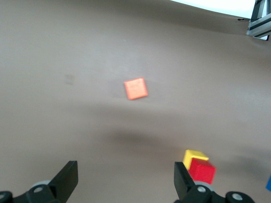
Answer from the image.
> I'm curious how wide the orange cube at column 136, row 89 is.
5.5 cm
